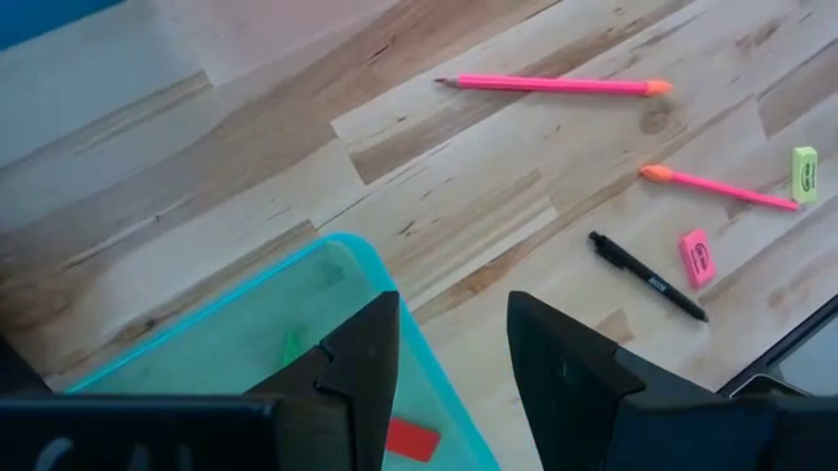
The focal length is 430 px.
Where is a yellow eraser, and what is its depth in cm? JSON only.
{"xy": [804, 161], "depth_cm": 37.7}
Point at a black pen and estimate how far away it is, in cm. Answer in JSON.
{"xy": [609, 250], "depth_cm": 32.3}
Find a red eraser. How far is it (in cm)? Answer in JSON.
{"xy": [694, 247], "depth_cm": 34.8}
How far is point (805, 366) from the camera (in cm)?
41.4
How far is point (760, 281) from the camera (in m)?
0.381
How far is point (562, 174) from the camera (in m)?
0.309
